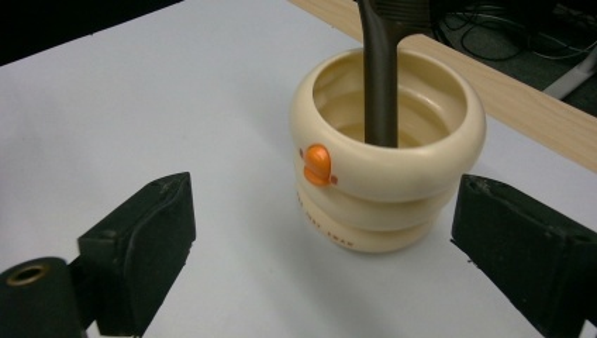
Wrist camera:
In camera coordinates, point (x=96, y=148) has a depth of 28.2cm.
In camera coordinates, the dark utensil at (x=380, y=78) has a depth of 16.5cm.
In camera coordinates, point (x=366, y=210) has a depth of 15.9cm.
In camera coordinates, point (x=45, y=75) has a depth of 35.5cm.
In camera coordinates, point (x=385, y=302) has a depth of 18.9cm.
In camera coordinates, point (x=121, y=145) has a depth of 28.3cm.
